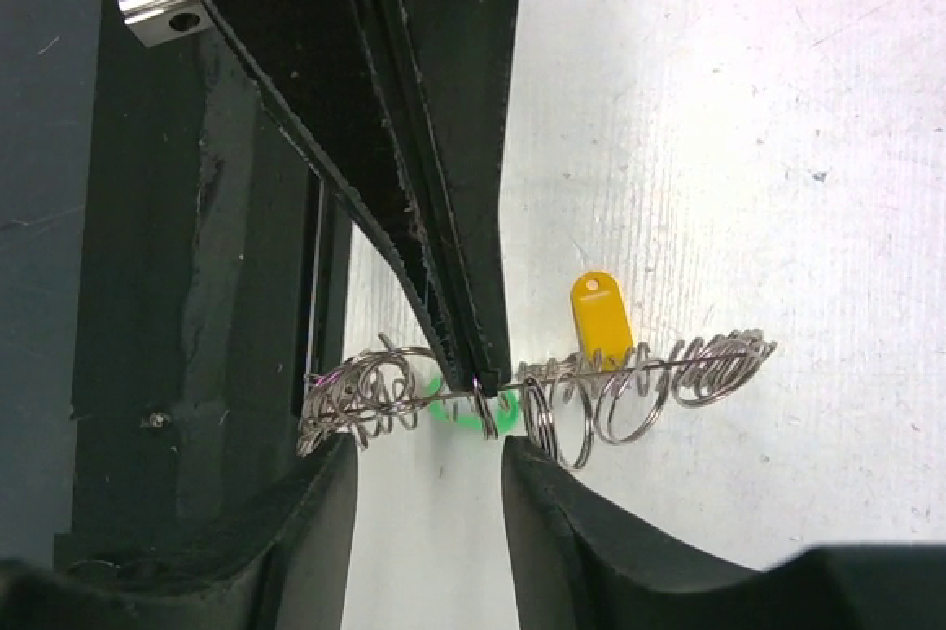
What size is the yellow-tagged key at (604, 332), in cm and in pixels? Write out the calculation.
Physical size ≈ 4.7 cm
Edge pixels: (591, 272), (612, 367)
Apparent size = √((612 − 591)² + (367 − 272)²) = 97 px
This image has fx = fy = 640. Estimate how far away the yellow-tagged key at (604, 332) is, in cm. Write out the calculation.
Distance from the camera = focal length × physical size ÷ apparent size = 640 × 4.7 ÷ 97 = 31.0 cm
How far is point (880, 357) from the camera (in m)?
0.283
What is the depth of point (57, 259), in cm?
36.3
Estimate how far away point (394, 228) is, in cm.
9.9
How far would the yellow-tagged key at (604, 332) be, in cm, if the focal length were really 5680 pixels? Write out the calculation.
Distance from the camera = focal length × physical size ÷ apparent size = 5680 × 4.7 ÷ 97 = 275.2 cm
